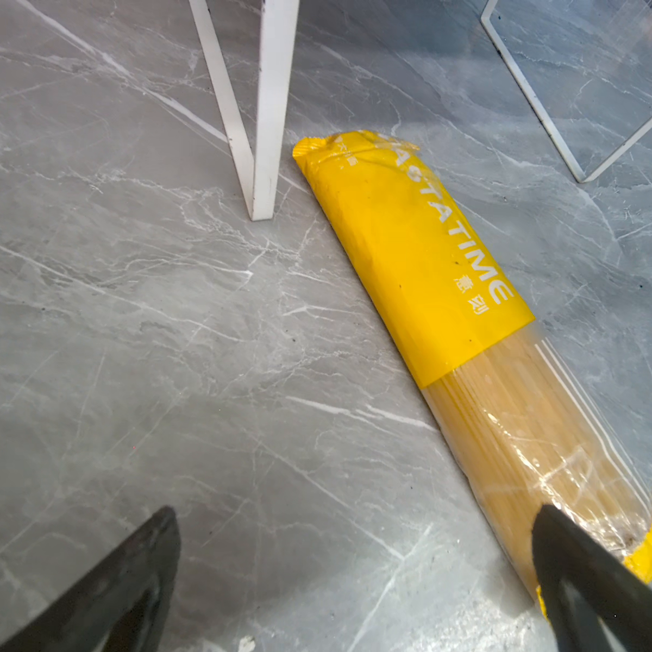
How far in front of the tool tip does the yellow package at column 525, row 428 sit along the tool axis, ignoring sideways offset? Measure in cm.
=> 7.3
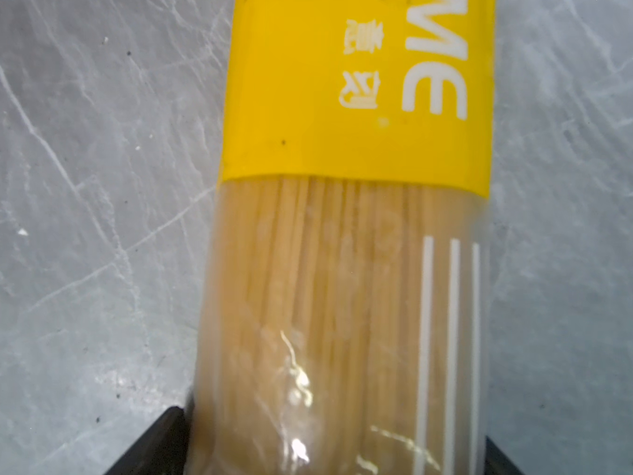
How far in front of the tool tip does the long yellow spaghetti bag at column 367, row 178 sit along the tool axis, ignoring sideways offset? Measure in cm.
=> 1.6
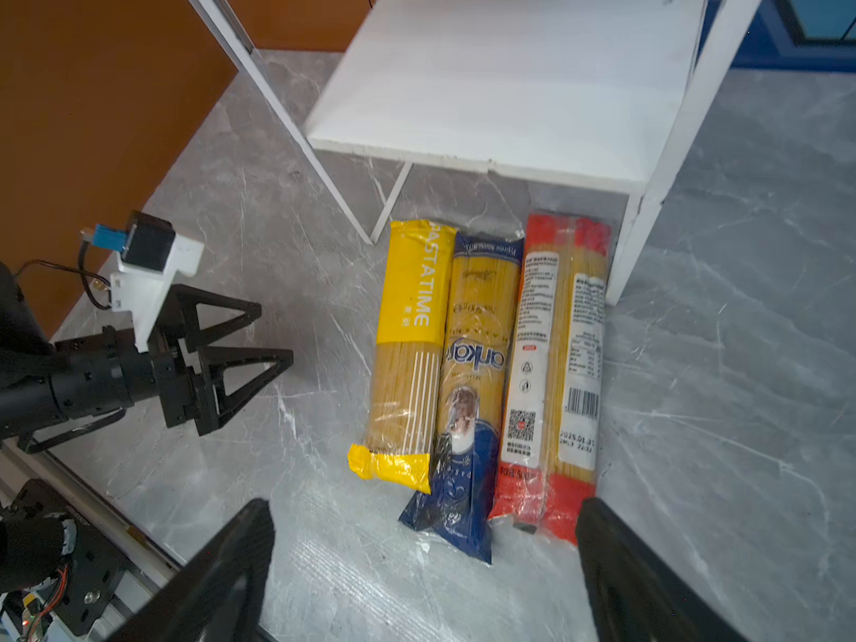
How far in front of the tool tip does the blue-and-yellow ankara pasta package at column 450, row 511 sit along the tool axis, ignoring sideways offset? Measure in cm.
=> 13.6
